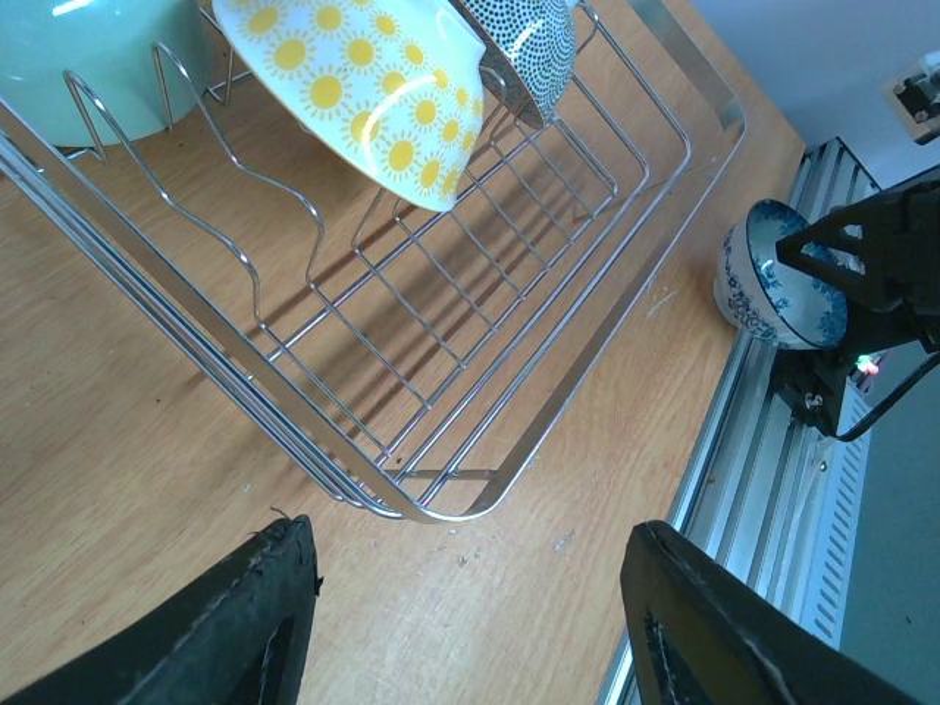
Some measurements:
Measured left/right from the fingertips, the yellow sunburst bowl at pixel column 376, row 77 sits 3.3 cm to the left.
From where the picture was taken, the yellow sunburst bowl is about 19.6 cm away.
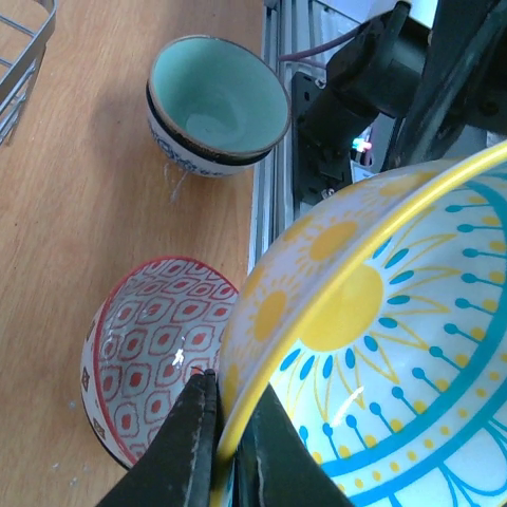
Measured left/right from the fingertips, the yellow-flowered bowl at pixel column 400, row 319 sits 5.9 cm to the right.
From where the picture was taken, the yellow-flowered bowl is about 14.2 cm away.
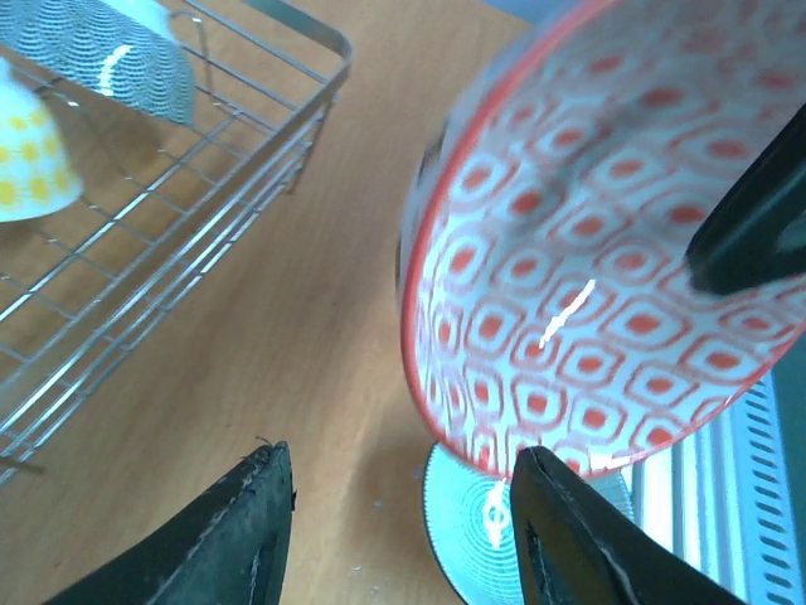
Measured left/right from the fingertips, the dish rack at pixel column 93, row 274 sits 19.4 cm to the left.
From where the picture was taken, the yellow-flowered bowl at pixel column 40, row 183 is about 23.8 cm away.
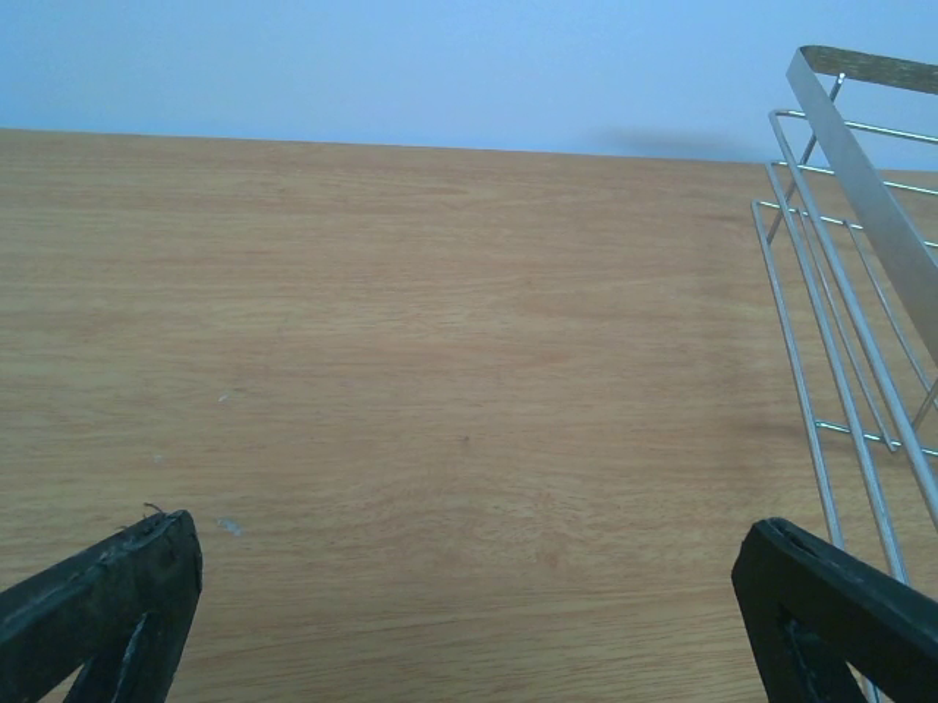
Measured left/right from the fingertips, the dish rack at pixel column 868, row 289 sits 24.3 cm to the right.
From where the picture was taken, the dish rack at pixel column 868, row 289 is about 34.9 cm away.
